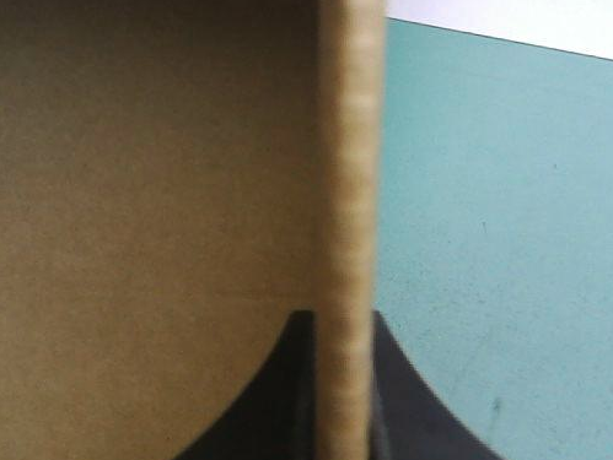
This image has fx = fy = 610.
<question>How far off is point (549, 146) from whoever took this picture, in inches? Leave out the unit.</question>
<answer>21.3</answer>
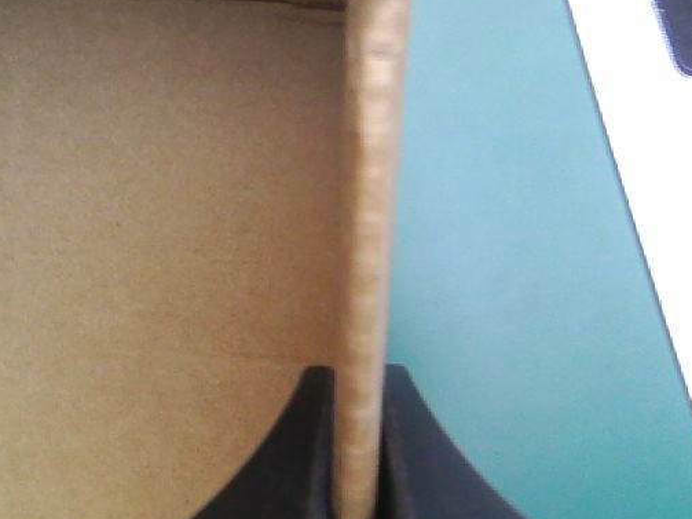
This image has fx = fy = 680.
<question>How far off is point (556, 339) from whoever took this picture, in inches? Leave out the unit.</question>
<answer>10.7</answer>
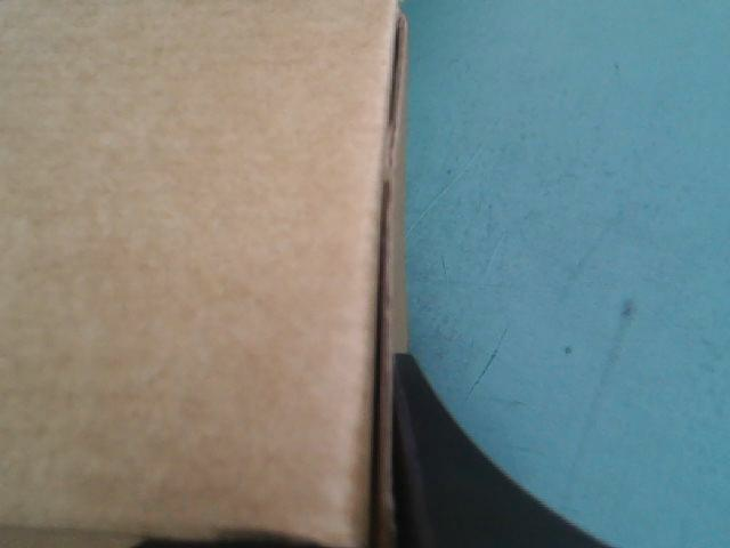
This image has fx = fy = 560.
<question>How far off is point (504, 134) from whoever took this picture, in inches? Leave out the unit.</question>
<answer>12.8</answer>
